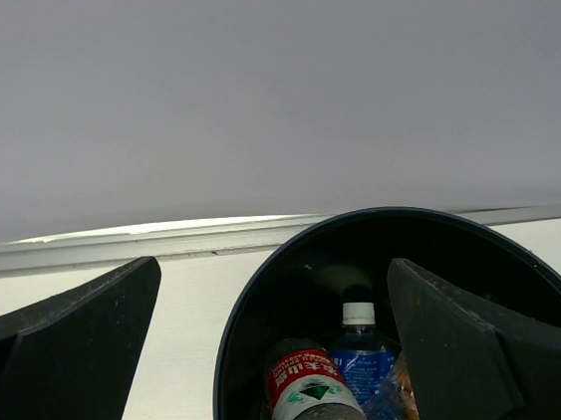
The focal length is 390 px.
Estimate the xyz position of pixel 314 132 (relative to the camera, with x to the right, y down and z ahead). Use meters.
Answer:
(0.037, -0.084, 0.428)

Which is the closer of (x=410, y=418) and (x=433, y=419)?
(x=433, y=419)

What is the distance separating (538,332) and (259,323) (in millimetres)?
202

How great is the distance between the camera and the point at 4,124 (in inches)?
15.17

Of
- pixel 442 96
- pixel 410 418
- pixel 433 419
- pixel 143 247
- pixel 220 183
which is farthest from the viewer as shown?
pixel 143 247

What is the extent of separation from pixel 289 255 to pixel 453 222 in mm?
110

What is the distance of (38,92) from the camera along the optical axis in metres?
0.357

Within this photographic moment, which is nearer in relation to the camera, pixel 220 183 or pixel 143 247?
pixel 220 183

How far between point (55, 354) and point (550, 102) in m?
0.497

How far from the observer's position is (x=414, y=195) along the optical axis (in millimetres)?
545

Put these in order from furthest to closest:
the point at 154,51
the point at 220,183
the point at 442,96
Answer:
the point at 220,183 > the point at 442,96 > the point at 154,51

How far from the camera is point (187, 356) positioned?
456 mm

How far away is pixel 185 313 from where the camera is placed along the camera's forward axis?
488 millimetres

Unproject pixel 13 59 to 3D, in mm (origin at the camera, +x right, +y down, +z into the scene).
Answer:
(-223, -126, 330)

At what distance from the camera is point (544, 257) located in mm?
521

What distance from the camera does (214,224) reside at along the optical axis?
0.555 meters

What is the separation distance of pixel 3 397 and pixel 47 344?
0.013 m

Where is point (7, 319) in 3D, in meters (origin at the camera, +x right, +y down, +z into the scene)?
(-0.061, 0.025, 0.086)

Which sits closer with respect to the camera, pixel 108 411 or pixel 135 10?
pixel 108 411

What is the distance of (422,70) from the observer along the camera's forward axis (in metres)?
0.369

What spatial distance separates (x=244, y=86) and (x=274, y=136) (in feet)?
0.244

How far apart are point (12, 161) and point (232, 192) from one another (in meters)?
0.246

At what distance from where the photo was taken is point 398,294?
0.139 meters
